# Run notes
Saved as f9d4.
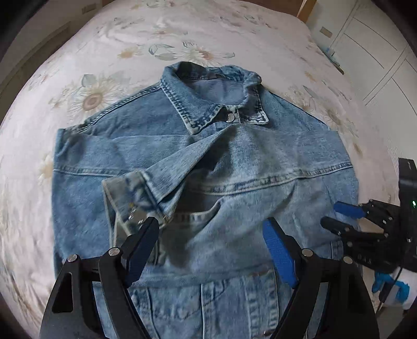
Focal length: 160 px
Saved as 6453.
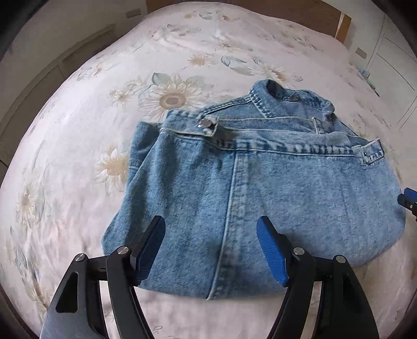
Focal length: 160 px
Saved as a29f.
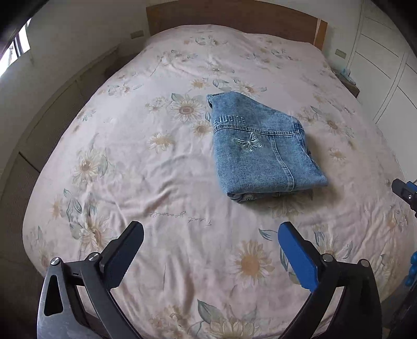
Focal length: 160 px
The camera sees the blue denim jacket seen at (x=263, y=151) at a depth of 354 millimeters.
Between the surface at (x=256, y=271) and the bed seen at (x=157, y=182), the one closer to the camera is the surface at (x=256, y=271).
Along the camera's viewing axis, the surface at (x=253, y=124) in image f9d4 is 246 millimeters out.
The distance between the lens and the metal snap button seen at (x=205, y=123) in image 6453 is 196 millimeters.
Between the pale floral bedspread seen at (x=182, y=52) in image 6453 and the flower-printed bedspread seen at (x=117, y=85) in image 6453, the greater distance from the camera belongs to the pale floral bedspread.
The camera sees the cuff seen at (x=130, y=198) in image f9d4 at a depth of 160 millimeters.
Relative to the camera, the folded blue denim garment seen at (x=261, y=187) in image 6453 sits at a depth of 169 millimeters.
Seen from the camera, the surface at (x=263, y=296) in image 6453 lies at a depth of 129 millimeters.
